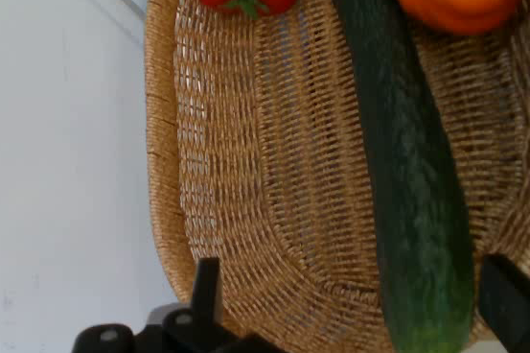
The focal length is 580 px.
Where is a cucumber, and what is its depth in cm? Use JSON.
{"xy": [425, 246], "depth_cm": 23.4}
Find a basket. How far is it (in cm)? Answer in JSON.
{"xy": [261, 185], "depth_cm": 41.5}
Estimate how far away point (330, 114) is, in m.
0.387
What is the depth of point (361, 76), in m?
0.313
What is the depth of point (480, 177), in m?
0.313
